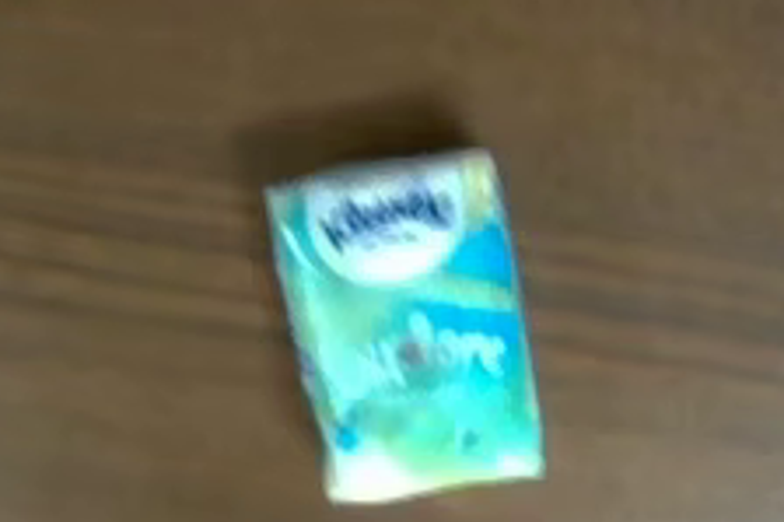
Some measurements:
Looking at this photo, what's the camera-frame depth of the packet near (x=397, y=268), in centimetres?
approximately 25.6cm
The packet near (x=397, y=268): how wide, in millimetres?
approximately 51mm
